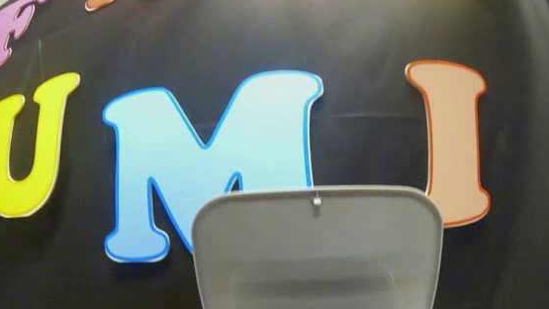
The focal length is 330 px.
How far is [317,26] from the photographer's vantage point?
1.620ft

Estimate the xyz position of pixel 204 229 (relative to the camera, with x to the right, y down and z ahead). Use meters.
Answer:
(-0.052, 0.060, 0.221)

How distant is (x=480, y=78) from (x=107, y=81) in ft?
2.13

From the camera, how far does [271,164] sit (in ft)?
1.43

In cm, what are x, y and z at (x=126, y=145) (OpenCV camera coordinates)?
(-23.2, -2.8, 46.4)

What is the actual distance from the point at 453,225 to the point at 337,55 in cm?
35.3

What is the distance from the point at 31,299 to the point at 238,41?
688 mm

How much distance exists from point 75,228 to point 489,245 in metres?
0.73

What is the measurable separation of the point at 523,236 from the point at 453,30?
1.479 feet

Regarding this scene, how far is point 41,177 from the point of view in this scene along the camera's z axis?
0.47m

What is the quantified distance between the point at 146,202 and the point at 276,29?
0.37 m

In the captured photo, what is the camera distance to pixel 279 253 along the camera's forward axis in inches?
8.59

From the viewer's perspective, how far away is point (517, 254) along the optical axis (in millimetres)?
426

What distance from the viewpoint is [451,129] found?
1.472ft

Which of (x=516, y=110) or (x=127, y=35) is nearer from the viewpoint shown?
(x=516, y=110)

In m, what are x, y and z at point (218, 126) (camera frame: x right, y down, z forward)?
(-0.080, -0.048, 0.452)

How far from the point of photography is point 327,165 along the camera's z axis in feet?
1.45

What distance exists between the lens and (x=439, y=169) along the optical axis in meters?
0.44

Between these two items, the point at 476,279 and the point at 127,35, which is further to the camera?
the point at 127,35

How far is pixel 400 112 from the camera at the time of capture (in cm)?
45.4

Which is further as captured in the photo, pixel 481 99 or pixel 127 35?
pixel 127 35
